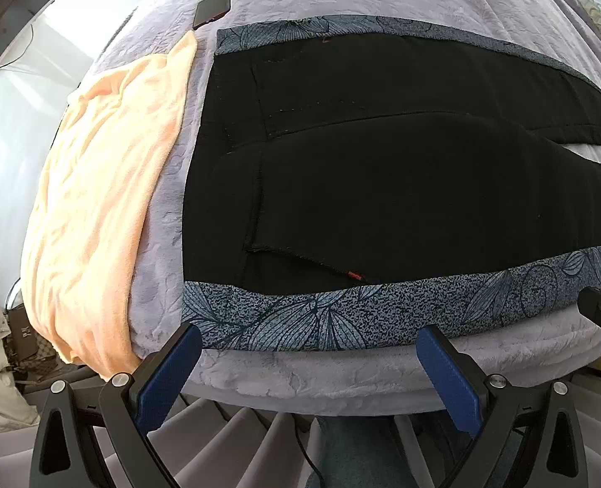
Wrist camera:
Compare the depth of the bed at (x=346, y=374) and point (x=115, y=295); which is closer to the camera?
the bed at (x=346, y=374)
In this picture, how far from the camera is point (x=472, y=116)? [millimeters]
approximately 218 mm
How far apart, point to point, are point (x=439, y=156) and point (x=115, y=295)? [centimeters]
approximately 41.8 cm
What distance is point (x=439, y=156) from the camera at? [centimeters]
approximately 21.8 cm
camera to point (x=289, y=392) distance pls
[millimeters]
approximately 234 mm
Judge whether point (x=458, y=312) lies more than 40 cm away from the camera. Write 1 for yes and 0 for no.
0
